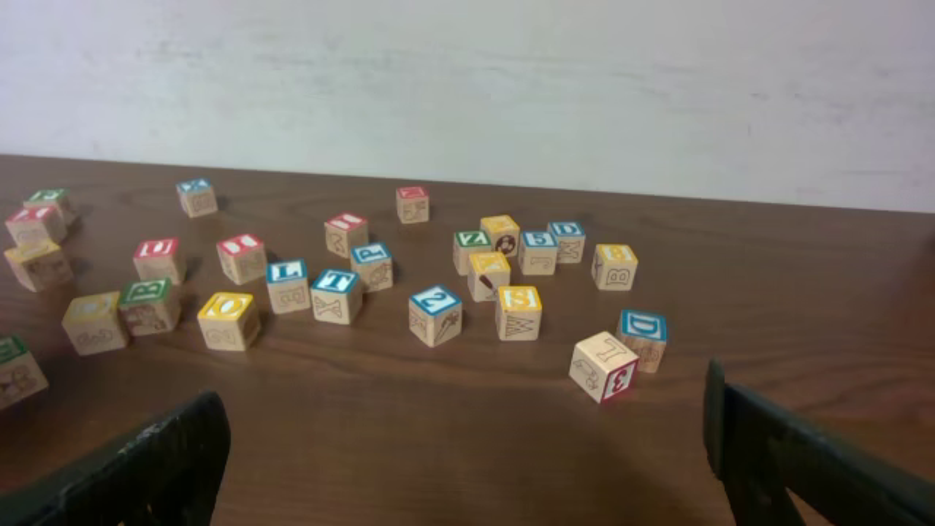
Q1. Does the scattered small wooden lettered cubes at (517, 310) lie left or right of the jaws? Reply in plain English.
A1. The scattered small wooden lettered cubes at (517, 310) lies to the gripper's right.

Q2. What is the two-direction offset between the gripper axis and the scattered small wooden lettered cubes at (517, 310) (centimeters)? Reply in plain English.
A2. The sideways and vertical offset from the gripper's axis to the scattered small wooden lettered cubes at (517, 310) is 3.9 cm to the right and 10.6 cm down.

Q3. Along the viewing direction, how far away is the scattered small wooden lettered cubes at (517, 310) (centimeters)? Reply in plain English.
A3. Seen from the camera, the scattered small wooden lettered cubes at (517, 310) lies at a depth of 34.8 cm.

